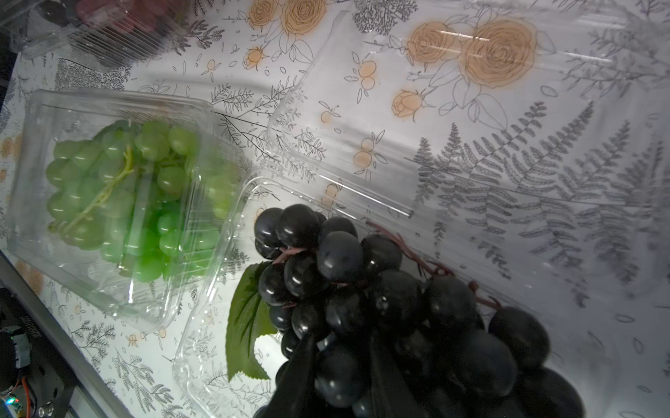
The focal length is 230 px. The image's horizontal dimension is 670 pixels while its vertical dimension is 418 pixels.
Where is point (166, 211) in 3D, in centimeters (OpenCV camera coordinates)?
(-11.8, 0.1, 16.1)

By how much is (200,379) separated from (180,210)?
5.47 inches

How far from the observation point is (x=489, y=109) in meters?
0.142

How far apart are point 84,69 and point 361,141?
0.367m

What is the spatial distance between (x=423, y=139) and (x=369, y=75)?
0.194 ft

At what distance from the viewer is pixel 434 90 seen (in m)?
0.153

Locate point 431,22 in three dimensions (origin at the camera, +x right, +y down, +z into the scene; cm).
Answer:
(6.2, -11.7, 15.6)

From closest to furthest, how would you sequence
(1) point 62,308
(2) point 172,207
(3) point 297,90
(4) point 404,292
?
(4) point 404,292, (2) point 172,207, (3) point 297,90, (1) point 62,308

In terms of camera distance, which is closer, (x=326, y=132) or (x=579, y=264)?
(x=579, y=264)

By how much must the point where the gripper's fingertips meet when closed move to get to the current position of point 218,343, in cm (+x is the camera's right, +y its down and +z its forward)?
(-10.0, 5.3, 10.0)

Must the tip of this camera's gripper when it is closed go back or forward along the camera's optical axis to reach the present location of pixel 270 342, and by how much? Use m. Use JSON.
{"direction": "forward", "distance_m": 0.084}

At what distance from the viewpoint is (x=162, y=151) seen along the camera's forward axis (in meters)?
0.155

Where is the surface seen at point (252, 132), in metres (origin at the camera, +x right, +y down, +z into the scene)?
(-0.072, -0.062, 0.198)

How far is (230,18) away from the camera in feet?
0.706

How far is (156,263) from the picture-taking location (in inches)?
6.46

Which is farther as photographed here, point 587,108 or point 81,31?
point 81,31

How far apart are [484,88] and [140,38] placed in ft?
0.976

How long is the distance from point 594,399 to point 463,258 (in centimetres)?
8.5

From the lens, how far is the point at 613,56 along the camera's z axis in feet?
0.407

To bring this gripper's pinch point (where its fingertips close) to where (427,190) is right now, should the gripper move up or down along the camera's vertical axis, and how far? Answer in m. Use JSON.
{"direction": "up", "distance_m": 0.062}

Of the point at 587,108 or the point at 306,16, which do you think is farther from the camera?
the point at 306,16

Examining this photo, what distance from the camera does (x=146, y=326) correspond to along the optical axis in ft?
0.524

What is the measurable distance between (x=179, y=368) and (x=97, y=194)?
0.152 metres

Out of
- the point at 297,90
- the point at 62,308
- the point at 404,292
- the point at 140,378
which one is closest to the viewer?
the point at 404,292

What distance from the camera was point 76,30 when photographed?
7.89 inches

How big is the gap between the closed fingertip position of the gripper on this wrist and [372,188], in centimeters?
9.6

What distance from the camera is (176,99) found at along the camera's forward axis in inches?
9.10
